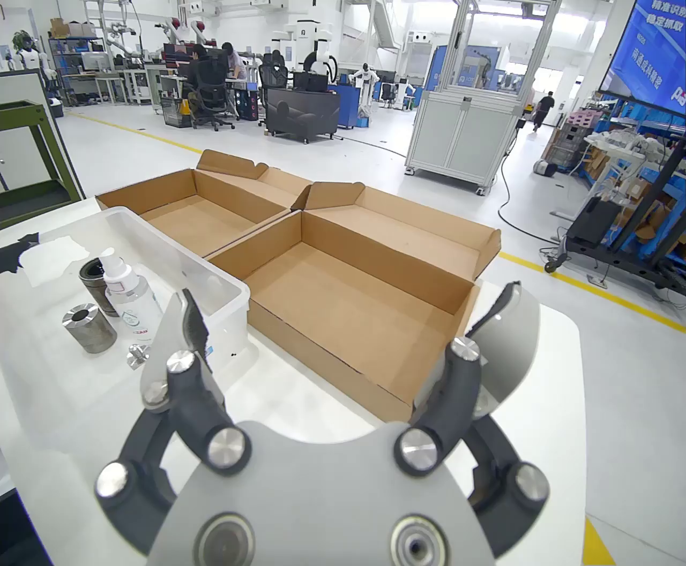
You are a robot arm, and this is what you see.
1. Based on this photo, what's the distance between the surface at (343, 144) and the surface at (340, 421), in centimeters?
380.6 centimeters
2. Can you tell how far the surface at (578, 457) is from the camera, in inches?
9.8 inches
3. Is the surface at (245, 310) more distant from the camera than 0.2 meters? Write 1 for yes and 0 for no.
1
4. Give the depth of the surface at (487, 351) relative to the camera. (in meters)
0.084 meters
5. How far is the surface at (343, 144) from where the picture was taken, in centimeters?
356.0 centimeters
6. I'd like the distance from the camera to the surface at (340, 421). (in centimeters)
26.8 centimeters
